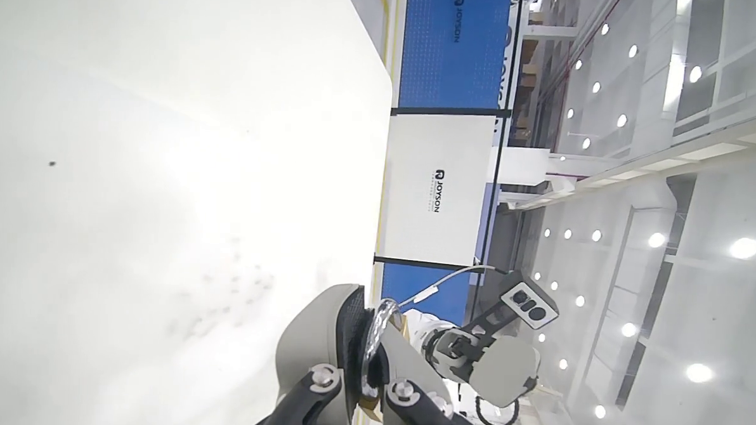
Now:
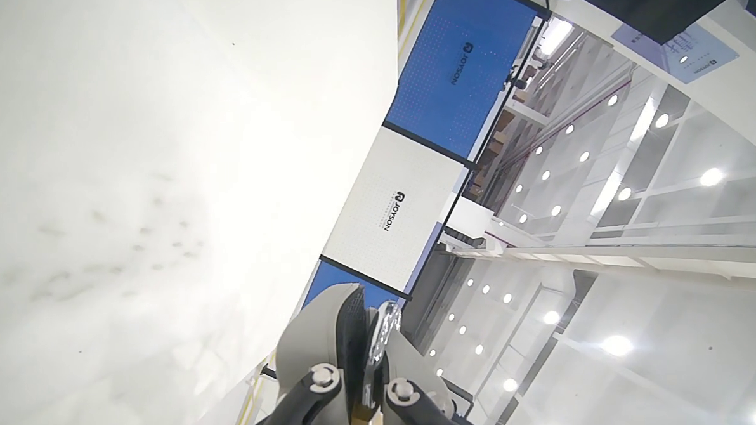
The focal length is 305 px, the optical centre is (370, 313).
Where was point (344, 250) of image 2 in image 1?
[400, 245]
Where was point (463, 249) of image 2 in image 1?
[528, 200]
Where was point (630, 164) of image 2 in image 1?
[688, 40]
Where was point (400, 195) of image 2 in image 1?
[439, 172]
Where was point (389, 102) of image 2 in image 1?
[384, 100]
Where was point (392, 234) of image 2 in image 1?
[444, 213]
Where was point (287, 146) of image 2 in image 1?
[302, 182]
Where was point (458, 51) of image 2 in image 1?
[450, 9]
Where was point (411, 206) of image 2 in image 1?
[454, 179]
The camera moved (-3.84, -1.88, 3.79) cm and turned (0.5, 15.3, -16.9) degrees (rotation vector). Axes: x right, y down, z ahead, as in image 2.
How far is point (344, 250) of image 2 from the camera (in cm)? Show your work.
Match in image 1: (400, 245)
Lens distortion: small
Corrected for the turn = (400, 245) rotated by (-0.5, -15.3, 16.9) degrees = (337, 247)
Disparity in x = 337 - 344 = -7 px, too small to triangulate
Depth by eye ≈ 314.2 cm
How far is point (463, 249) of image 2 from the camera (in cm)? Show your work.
Match in image 1: (528, 200)
Lens distortion: small
Corrected for the turn = (528, 200) rotated by (-0.5, -15.3, 16.9) degrees = (458, 249)
Disparity in x = 458 - 463 = -5 px, too small to triangulate
Depth by eye ≈ 669.9 cm
